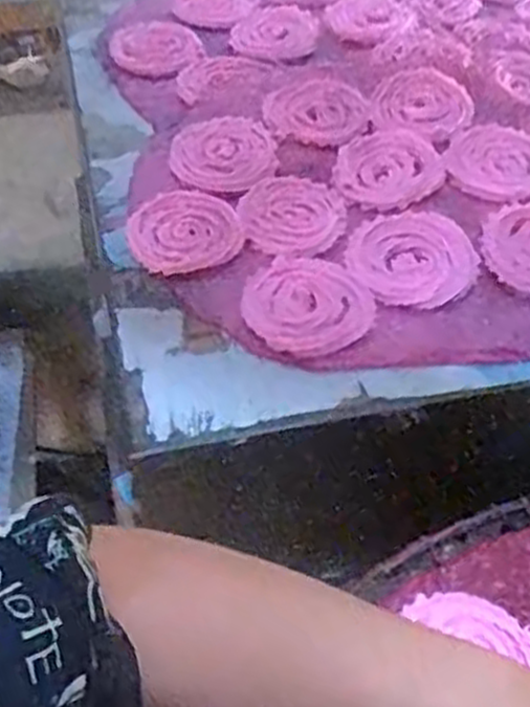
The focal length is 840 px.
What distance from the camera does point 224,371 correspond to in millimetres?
518

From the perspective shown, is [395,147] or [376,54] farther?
[376,54]

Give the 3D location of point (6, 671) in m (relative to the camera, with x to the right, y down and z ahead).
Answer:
(-0.090, 0.111, 0.289)

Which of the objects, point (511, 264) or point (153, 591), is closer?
point (153, 591)

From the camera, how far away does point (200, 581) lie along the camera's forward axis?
1.126ft

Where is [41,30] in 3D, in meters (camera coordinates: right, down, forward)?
(-0.293, -0.423, 1.090)

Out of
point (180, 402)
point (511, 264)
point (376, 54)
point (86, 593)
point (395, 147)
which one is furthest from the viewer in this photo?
point (376, 54)

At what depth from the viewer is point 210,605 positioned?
0.341 metres

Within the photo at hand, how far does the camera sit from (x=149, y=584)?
0.335 metres

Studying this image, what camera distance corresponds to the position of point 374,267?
0.577 metres

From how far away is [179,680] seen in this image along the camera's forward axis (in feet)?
1.120

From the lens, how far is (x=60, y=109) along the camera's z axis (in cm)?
106.5

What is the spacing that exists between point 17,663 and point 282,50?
1.989 feet

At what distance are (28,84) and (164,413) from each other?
77.5cm

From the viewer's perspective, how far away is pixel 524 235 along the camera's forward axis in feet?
1.929

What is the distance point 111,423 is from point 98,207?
0.188 metres

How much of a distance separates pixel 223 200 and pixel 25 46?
2.103 feet

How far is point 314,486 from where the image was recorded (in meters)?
0.523

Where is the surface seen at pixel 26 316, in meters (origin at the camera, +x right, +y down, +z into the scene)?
(-0.364, -0.056, 1.269)

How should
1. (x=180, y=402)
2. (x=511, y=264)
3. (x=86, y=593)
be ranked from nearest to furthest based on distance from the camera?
(x=86, y=593) → (x=180, y=402) → (x=511, y=264)

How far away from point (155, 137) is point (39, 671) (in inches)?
18.85

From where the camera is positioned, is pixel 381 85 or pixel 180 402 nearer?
pixel 180 402
